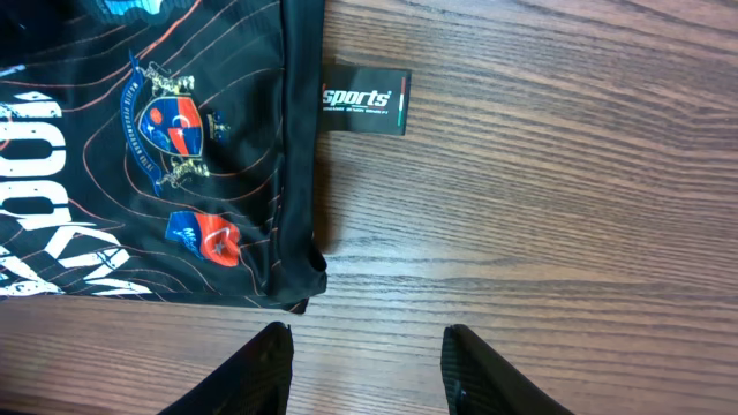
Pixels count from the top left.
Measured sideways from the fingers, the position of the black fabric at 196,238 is 8 cm left.
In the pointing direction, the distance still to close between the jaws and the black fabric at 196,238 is 9 cm.
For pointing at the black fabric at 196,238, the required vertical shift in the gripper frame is down.
